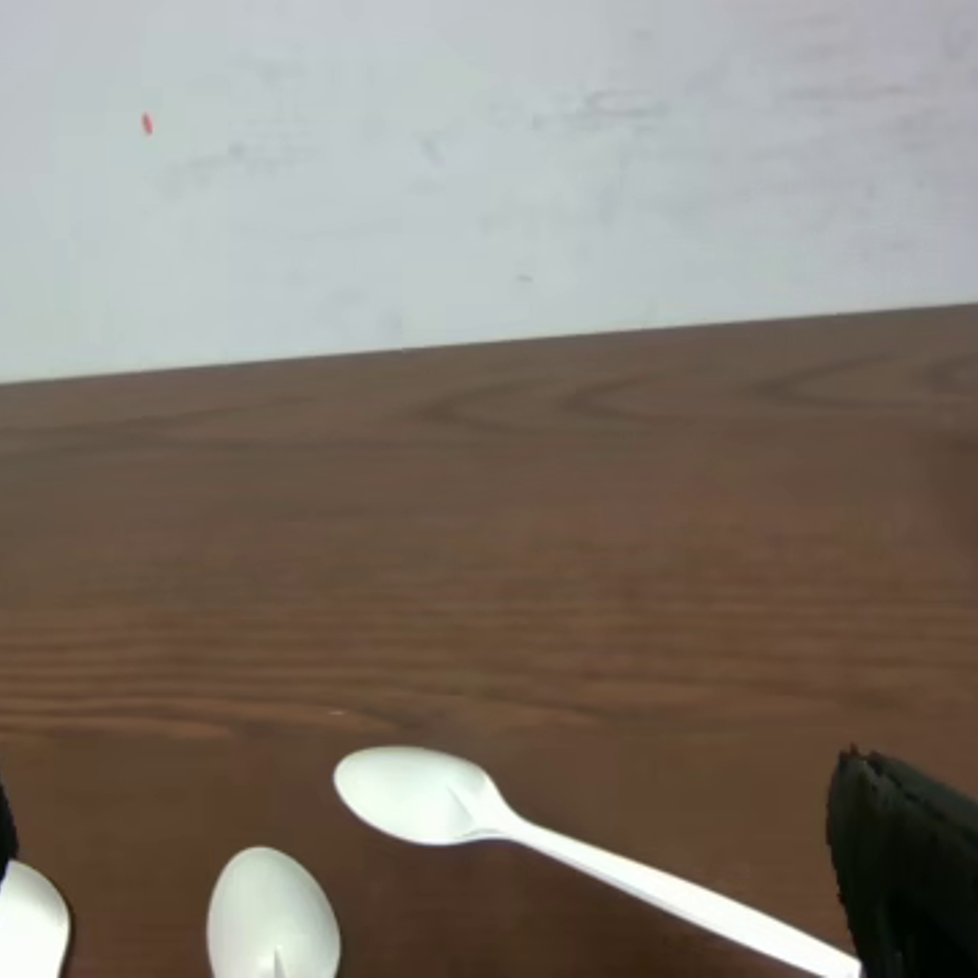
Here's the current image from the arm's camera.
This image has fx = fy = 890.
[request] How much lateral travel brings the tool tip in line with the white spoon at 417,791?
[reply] That's 0.3 cm right.
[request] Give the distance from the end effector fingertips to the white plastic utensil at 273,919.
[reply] About 19.7 cm from the white plastic utensil at 273,919.
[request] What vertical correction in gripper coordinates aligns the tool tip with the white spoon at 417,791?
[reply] The up/down move of the end effector in its own frame that lines it up with the white spoon at 417,791 is 14.9 cm down.
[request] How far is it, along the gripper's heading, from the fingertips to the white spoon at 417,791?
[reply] It's 15.1 cm.
